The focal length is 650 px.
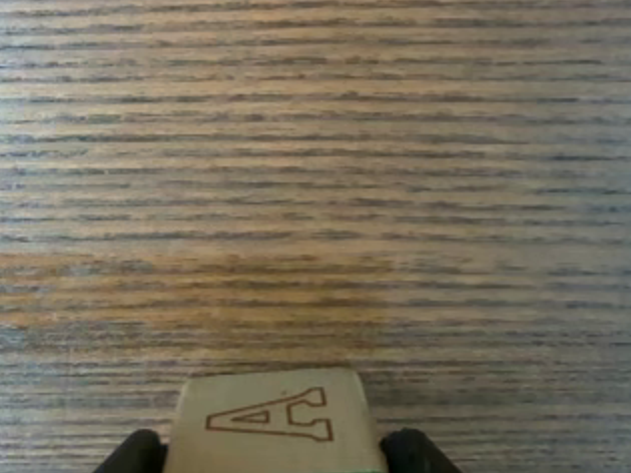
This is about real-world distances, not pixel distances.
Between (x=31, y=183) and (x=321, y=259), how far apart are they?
0.05 meters

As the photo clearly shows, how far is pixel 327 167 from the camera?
0.10 metres

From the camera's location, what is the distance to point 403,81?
0.332 ft

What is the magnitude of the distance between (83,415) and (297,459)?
4.7 cm

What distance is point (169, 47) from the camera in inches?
3.84

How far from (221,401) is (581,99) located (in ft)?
0.24

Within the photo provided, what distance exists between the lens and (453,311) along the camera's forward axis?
110 millimetres

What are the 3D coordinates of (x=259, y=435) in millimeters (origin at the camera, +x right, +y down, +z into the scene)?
(-8, 27, 88)

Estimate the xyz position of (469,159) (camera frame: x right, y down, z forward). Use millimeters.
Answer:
(24, -12, 105)

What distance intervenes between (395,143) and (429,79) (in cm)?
1.1

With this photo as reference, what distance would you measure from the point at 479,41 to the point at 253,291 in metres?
0.05

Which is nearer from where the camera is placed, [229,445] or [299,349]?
[229,445]

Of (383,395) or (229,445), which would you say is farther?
(383,395)

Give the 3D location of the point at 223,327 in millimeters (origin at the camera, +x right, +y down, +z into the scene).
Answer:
(-16, 15, 108)

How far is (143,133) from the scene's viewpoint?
100mm

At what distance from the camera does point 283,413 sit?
0.307 feet

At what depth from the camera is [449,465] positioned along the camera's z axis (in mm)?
81

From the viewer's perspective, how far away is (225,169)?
102 mm

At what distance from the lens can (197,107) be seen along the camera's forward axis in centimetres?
10.0

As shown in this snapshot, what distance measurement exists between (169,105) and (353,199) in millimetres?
33
